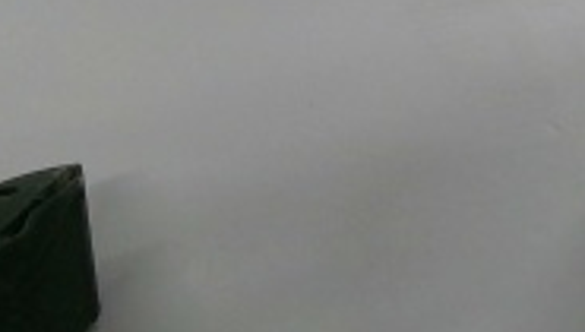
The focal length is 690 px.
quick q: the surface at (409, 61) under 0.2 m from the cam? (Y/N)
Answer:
Y
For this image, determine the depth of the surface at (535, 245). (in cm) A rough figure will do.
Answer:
11 cm
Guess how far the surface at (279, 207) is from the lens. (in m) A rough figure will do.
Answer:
0.11 m
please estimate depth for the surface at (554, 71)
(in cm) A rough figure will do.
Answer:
12 cm
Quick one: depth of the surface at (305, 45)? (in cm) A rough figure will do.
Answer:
12 cm
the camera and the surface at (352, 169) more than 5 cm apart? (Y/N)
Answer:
Y
